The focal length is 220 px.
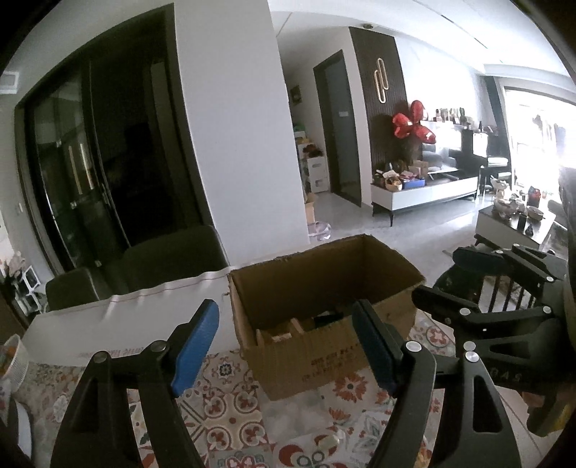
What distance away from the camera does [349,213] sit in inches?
104.62

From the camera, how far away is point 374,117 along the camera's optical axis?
1998 mm

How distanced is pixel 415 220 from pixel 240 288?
249.0cm

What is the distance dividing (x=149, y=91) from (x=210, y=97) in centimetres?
52.6

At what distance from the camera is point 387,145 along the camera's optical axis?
217.7 cm

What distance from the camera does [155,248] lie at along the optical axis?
2.051ft

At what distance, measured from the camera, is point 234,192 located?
1.280m

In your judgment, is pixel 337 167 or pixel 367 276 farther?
pixel 337 167

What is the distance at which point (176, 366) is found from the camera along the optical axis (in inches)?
2.57

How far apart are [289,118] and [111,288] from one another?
73.61 inches

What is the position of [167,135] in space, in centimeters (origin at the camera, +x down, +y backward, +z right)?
(-69.7, -114.4, -75.2)

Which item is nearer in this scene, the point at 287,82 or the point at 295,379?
the point at 295,379

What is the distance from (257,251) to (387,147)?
192.4 cm

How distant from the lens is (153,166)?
4.041 feet

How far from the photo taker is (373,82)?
1793 mm

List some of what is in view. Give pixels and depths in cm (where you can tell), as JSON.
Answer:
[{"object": "patterned tablecloth", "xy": [234, 396], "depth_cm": 28.0}, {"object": "white sheet", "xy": [126, 317], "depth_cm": 47.1}, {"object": "cardboard divider", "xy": [281, 335]}, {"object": "small white basket", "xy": [11, 356]}, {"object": "open brown cardboard box", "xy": [324, 364], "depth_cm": 24.2}]

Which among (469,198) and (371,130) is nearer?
(371,130)

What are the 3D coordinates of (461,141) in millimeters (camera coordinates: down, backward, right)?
(-1576, -2300, 2693)
